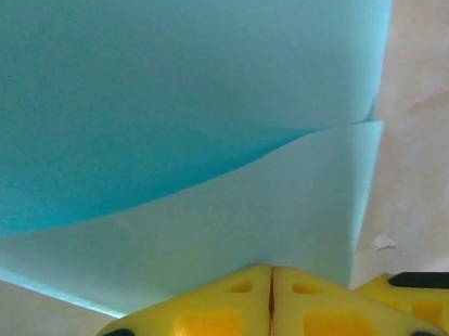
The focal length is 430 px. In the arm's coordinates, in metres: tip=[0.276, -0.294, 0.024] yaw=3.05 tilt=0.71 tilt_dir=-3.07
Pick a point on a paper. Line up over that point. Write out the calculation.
Paper: at (116, 263)
Where the gripper would land: (248, 266)
Gap right in the image ≈ -0.031 m
Gap up in the image ≈ 0.015 m
Image right, in the arm's axes = (cos(yaw), sin(yaw)) = (cos(3.05), sin(3.05)) = (-0.996, 0.091)
Image up, in the arm's axes = (-sin(yaw), cos(yaw)) = (-0.091, -0.996)
Move = gap right × image right + gap up × image up = -0.031 × (-0.996, 0.091) + 0.015 × (-0.091, -0.996) = (0.030, -0.018) m
New position = tip + move = (0.276, -0.294) + (0.030, -0.018) = (0.306, -0.312) m
Length of the move = √(0.030² + (-0.018)²) = 0.035 m
Lined up before moving (within 0.02 m)? 0.035 ≥ 0.02, so no
